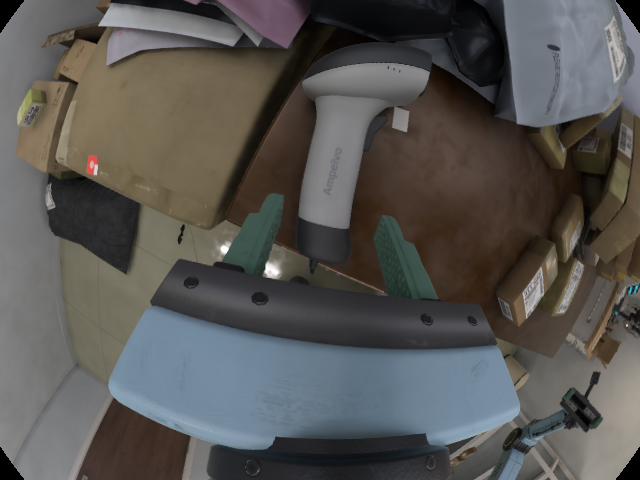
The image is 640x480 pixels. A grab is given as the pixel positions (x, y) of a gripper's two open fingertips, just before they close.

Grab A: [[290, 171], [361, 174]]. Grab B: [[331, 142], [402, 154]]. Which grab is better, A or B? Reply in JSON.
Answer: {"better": "A", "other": "finger_hits_object"}

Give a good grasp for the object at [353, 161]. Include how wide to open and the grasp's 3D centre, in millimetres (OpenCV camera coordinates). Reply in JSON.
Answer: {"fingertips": [[294, 147], [374, 159]], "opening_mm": 67, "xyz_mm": [13, -71, 177]}

